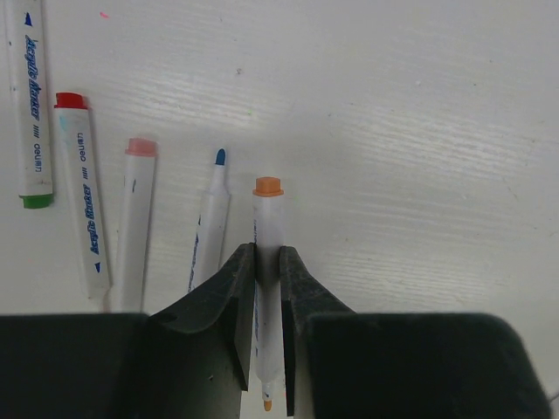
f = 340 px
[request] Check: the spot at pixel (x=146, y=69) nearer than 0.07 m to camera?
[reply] no
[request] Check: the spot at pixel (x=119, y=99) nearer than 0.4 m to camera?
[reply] yes
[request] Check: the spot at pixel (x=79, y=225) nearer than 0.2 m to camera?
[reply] yes
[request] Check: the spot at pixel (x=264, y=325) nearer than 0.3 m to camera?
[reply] yes
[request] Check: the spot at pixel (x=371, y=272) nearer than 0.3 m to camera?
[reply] yes
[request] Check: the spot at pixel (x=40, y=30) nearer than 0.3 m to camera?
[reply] yes
